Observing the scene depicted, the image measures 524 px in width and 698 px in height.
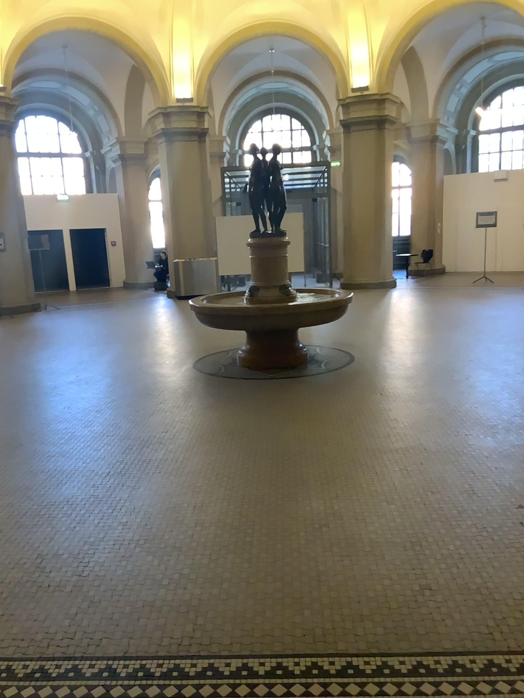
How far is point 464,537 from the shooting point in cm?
284

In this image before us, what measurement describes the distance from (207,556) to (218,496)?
66 cm

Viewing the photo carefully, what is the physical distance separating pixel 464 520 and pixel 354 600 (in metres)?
0.89

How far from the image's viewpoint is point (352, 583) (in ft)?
8.26

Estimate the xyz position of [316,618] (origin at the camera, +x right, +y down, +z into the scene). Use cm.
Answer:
(22, 110, 230)

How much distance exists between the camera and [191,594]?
8.19 ft

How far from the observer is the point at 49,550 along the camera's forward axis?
9.52ft

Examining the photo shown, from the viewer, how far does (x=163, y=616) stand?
2.36m

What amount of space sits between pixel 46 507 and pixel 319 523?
1595 millimetres

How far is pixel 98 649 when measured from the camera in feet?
7.14

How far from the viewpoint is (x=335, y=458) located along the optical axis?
3.93 m

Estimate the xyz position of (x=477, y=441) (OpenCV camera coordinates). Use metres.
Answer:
(1.52, 0.71, 4.07)

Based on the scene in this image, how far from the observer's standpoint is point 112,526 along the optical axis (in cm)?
312

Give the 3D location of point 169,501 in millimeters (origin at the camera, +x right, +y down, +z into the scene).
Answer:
(-537, 940, 3393)

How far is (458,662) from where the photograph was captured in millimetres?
2043

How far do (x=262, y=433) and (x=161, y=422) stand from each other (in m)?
0.91
